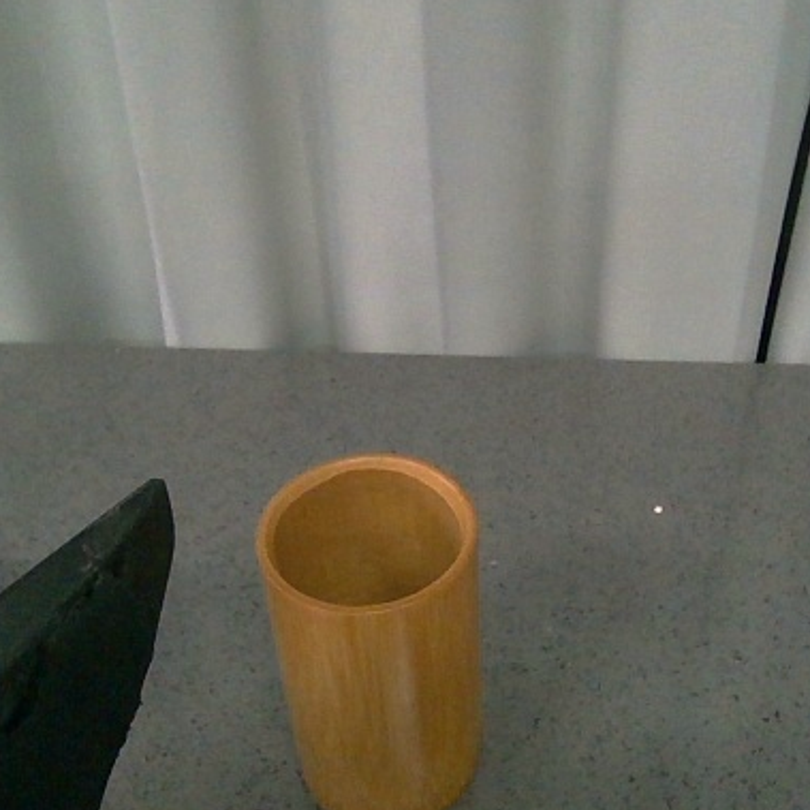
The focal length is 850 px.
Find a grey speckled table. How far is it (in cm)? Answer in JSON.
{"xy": [697, 541], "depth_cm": 47.8}
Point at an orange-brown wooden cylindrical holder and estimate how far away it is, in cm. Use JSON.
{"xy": [372, 635], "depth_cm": 28.1}
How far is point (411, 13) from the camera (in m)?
0.520
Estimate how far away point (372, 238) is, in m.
0.611
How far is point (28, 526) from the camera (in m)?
0.503
